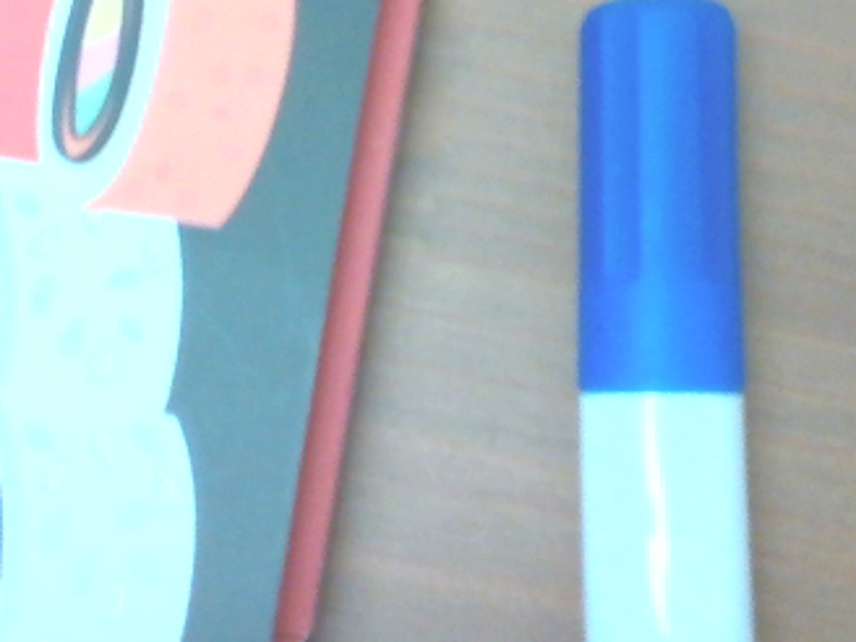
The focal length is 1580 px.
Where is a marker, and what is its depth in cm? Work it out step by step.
Location: (661, 345)
Endpoints: (580, 416), (741, 410)
Apparent size = sqrt((741 - 580)**2 + (416 - 410)**2) = 161 px
True size ~ 1.4 cm
Depth = focal length * true size / apparent size = 1580 * 1.4 / 161 = 13.7 cm
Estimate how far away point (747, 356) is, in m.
0.154
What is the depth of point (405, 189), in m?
0.155
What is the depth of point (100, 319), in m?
0.141
